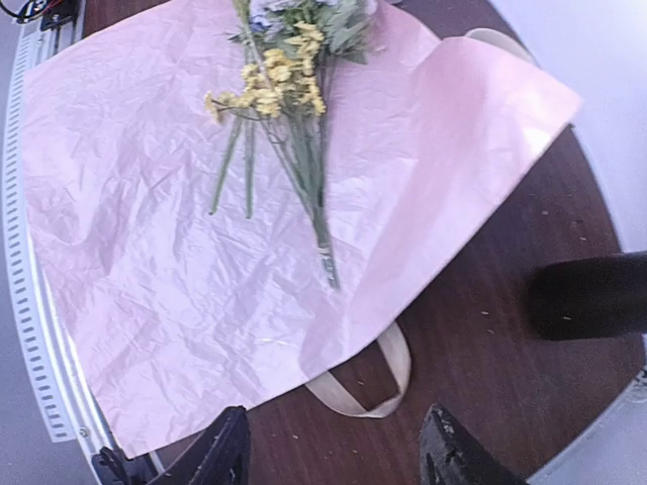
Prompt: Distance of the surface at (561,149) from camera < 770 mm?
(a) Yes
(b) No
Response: a

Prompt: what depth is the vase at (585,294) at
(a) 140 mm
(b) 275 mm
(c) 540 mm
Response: b

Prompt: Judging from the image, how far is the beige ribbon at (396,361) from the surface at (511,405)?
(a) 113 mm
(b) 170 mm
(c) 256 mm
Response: b

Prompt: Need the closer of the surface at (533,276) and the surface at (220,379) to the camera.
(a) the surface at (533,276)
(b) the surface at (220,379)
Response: b

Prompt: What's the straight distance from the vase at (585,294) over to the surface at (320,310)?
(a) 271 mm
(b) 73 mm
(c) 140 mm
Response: a

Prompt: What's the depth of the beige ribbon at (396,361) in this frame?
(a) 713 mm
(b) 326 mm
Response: b

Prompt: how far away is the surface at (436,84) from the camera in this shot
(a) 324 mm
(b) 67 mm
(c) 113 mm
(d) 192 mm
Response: a

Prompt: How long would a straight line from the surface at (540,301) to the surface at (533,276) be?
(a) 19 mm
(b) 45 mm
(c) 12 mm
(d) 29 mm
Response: b

